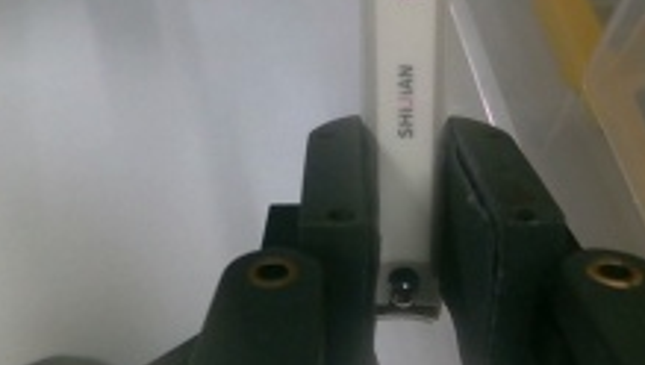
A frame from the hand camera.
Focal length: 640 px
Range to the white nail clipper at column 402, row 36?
86 millimeters.
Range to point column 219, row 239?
265 millimeters.
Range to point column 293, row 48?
306 millimeters.
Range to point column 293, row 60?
303 millimeters.
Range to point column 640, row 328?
60 millimeters.
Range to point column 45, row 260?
263 millimeters.
